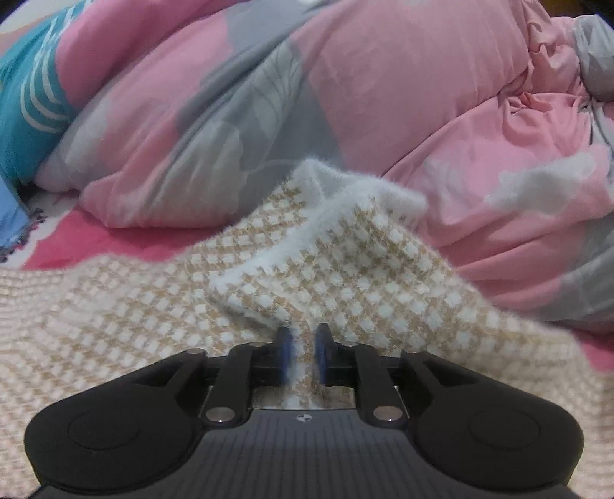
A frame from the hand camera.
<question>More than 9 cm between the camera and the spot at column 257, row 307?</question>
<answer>Yes</answer>
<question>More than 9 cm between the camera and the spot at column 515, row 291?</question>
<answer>Yes</answer>
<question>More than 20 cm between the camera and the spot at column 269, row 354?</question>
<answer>No</answer>
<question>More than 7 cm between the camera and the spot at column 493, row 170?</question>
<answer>Yes</answer>
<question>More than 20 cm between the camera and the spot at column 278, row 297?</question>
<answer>No</answer>
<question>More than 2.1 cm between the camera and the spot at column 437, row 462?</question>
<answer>Yes</answer>
